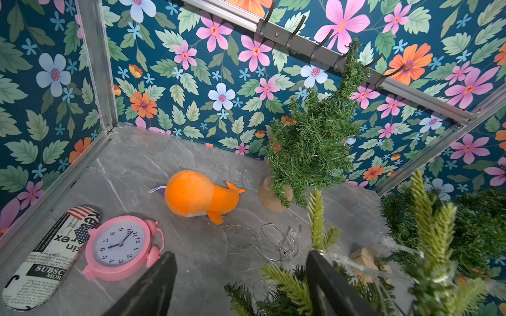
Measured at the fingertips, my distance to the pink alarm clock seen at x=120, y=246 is 36.1 centimetres.
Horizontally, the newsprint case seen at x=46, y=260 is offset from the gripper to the left.
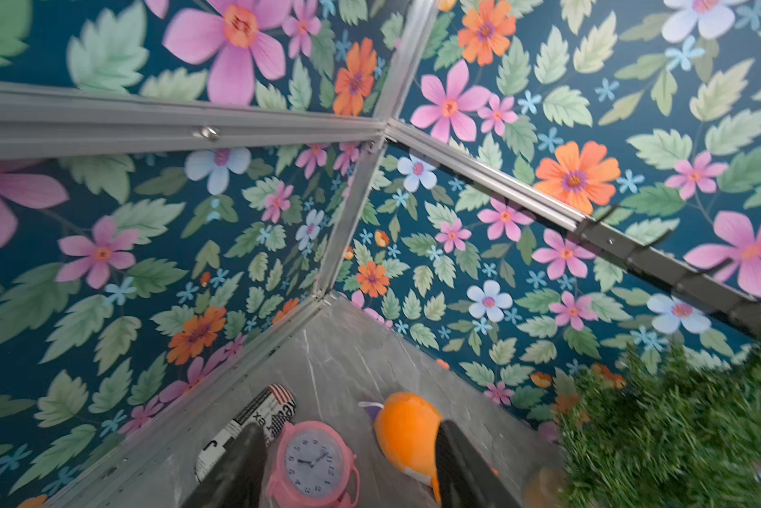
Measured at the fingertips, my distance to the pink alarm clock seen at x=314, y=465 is 40.3 centimetres.
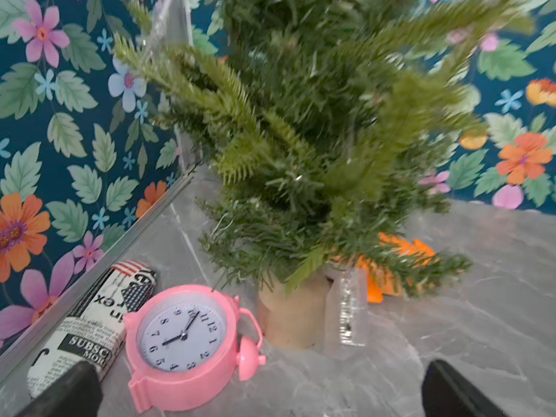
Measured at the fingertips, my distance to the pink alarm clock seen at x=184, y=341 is 25.3 centimetres.
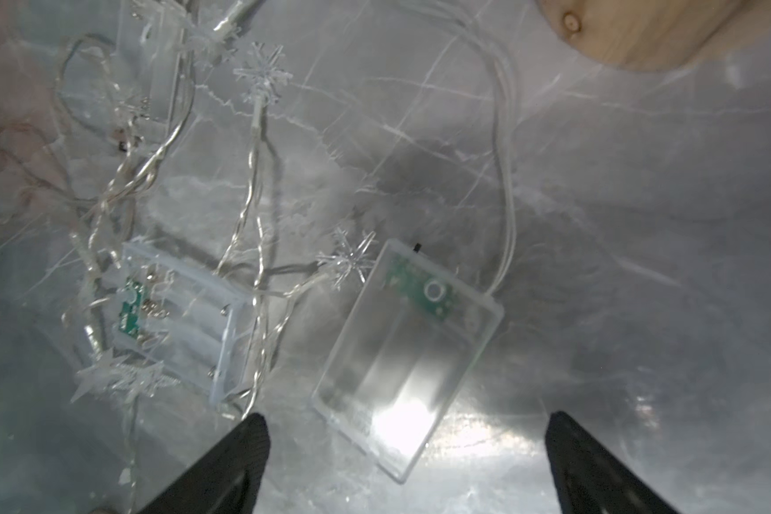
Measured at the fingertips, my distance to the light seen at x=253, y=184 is 12.9 centimetres.
